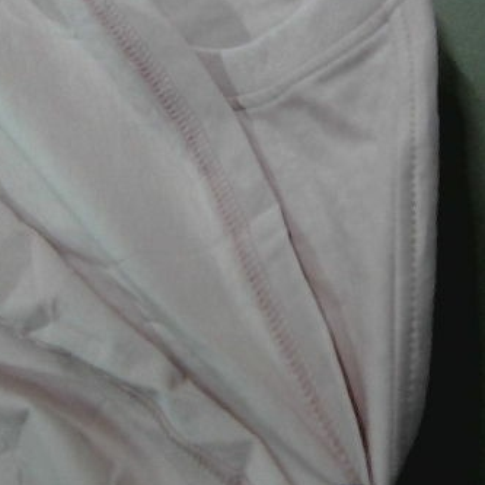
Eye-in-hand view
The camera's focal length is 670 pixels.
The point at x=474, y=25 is 0.0 centimeters above the table.
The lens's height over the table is 20.0 centimeters.
